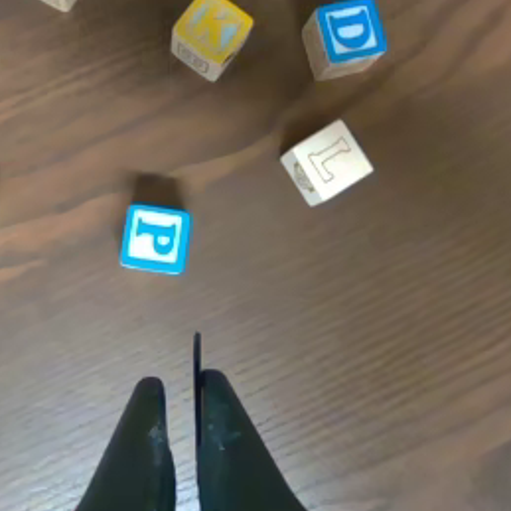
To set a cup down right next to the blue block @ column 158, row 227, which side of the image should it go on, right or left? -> left
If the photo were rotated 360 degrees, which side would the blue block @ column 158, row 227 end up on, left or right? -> left
